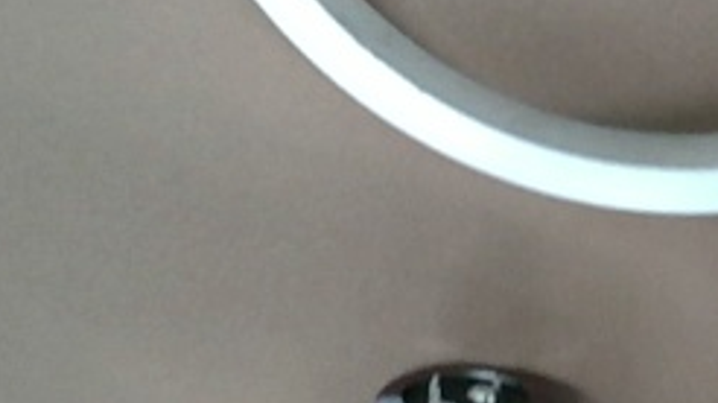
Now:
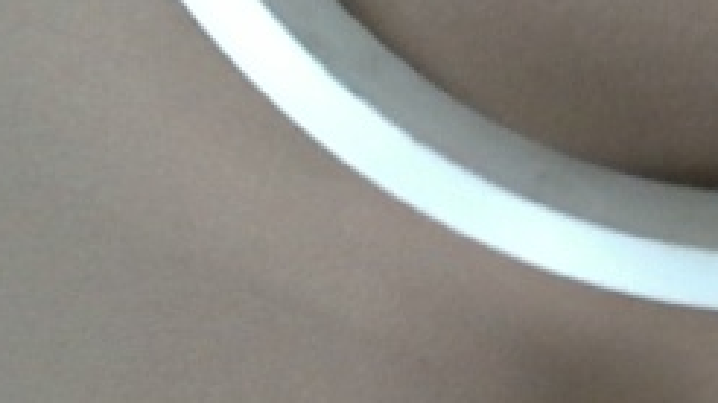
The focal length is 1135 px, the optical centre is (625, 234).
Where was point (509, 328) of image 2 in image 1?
[495, 245]
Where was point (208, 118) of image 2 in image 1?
[263, 86]
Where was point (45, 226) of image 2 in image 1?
[137, 174]
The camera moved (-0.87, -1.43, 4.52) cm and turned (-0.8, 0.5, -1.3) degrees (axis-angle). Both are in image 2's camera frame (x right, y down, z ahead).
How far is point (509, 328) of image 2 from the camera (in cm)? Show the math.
Same point in image 1: (495, 245)
Lens distortion: small
With the camera's turn undone = (495, 245) rotated by (0.8, -0.5, 1.3) degrees = (485, 226)
Parallax in y = 226 - 328 = -102 px
Pixels from centre = 226 - 234 = -8 px
Depth = (focal length * move down - pixels from centre * move ahead) / parallax = (1135 * (-1.43) - (-8) * 4.52) / (-102) = (-1623.05 - (-36.16)) / (-102) = -1586.89 / (-102) = 15.6 cm
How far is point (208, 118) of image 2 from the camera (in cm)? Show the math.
Same point in image 1: (263, 86)
Lens distortion: small
With the camera's turn undone = (263, 86) rotated by (0.8, -0.5, 1.3) degrees = (255, 61)
Parallax in y = 61 - 118 = -57 px
Pixels from centre = 61 - 234 = -173 px
Depth = (focal length * move down - pixels from centre * move ahead) / parallax = (1135 * (-1.43) - (-173) * 4.52) / (-57) = (-1623.05 - (-781.96)) / (-57) = -841.09 / (-57) = 14.8 cm
